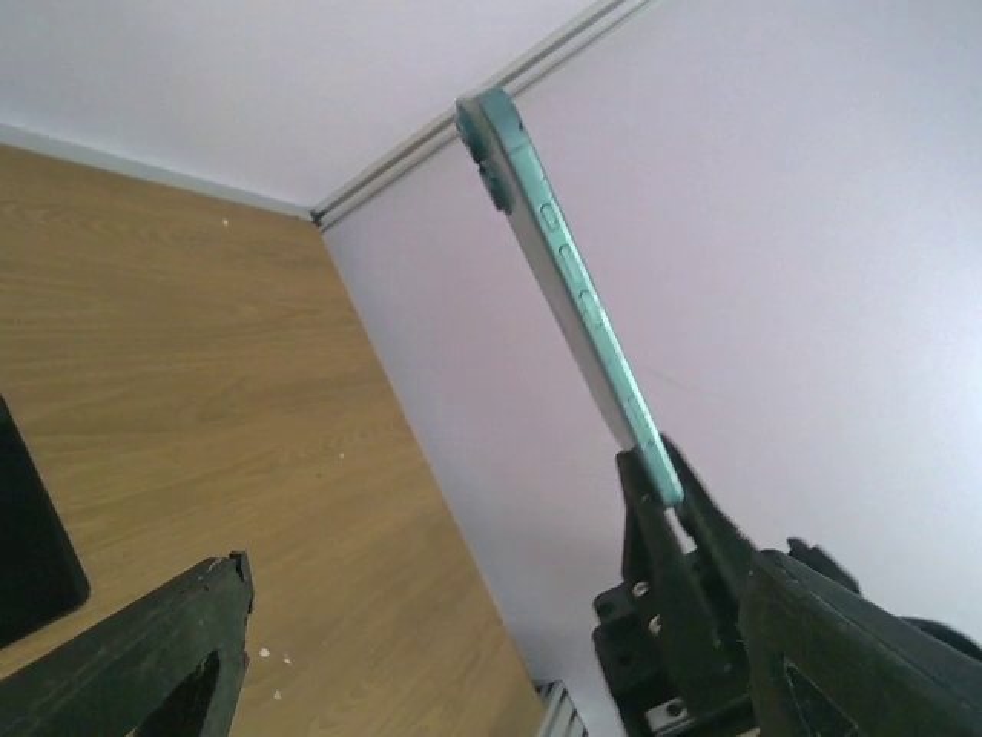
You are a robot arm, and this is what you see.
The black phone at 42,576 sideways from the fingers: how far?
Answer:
25.5 cm to the left
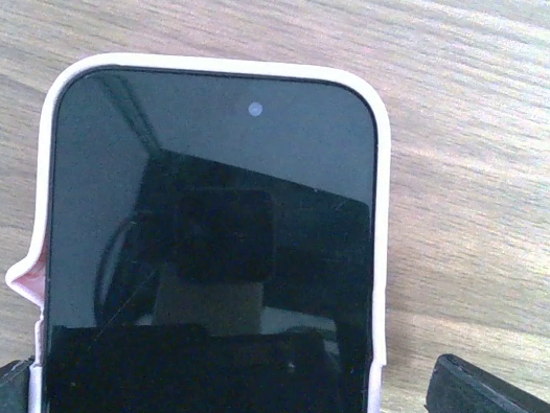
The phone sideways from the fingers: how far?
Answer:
0.7 cm to the left
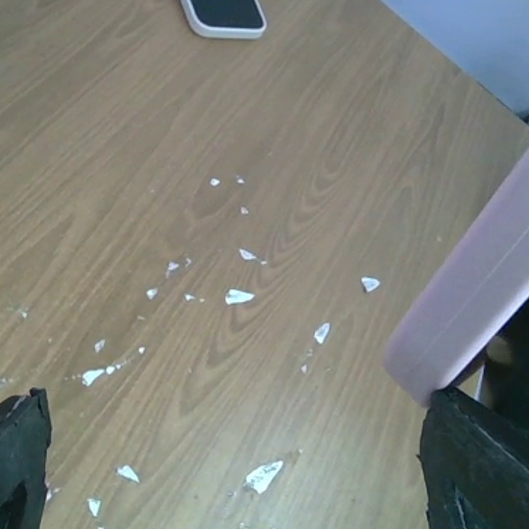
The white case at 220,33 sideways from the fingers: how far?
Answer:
0.6 cm to the left
